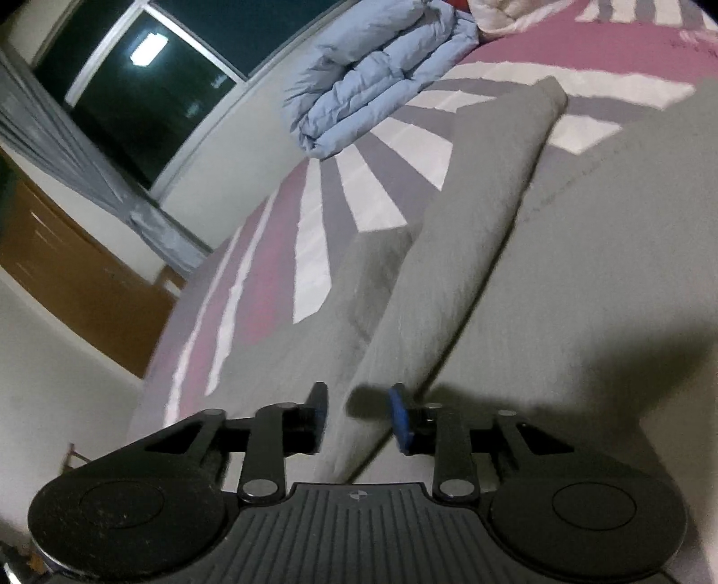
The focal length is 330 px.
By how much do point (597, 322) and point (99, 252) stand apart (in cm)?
223.0

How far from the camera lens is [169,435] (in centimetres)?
7.3

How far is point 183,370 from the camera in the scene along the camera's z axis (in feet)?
2.00

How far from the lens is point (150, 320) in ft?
6.09

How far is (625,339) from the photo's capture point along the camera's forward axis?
0.392ft

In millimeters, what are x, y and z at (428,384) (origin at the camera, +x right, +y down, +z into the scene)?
(40, 42, 190)

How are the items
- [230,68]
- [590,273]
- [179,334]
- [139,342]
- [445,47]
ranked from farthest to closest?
[139,342] → [230,68] → [179,334] → [445,47] → [590,273]

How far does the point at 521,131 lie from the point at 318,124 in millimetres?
585

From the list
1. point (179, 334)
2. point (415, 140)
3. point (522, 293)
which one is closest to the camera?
point (522, 293)

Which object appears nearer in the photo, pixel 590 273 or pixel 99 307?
pixel 590 273

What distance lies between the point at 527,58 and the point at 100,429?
2706 mm

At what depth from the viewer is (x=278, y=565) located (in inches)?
1.47

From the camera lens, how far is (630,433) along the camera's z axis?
98 millimetres

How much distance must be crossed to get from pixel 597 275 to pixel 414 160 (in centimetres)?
30.8

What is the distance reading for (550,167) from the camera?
214mm

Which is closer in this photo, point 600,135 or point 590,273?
point 590,273

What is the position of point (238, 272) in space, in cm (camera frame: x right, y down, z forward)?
(-26.2, -8.7, 68.7)

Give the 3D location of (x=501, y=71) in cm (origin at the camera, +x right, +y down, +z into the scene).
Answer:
(22.8, -38.9, 39.8)

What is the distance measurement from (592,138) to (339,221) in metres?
0.33

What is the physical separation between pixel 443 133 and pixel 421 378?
13.50 inches

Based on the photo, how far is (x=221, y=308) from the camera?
2.111ft

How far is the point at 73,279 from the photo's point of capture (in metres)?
1.58

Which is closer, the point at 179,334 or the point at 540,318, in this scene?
the point at 540,318
